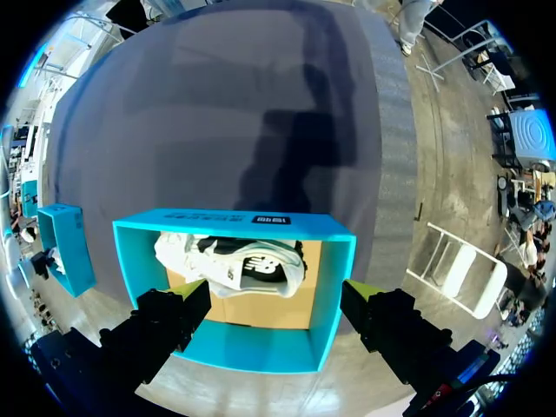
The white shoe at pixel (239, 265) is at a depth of 253 millimeters.
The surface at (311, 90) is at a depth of 305 millimeters.
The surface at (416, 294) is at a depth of 1189 millimeters.
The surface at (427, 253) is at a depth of 1123 millimeters.
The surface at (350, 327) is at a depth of 387 millimeters.
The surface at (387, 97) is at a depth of 300 millimeters.
